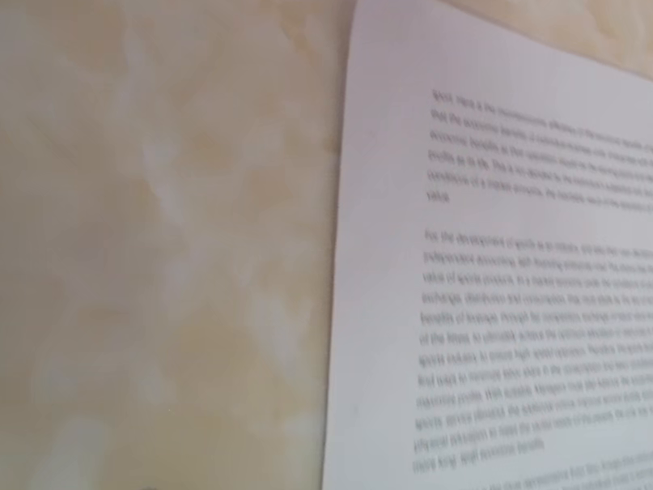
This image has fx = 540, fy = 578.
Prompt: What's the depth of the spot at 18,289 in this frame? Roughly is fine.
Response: 14 cm.

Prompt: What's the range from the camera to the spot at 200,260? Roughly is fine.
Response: 15 cm.

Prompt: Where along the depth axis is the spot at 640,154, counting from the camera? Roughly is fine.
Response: 22 cm.

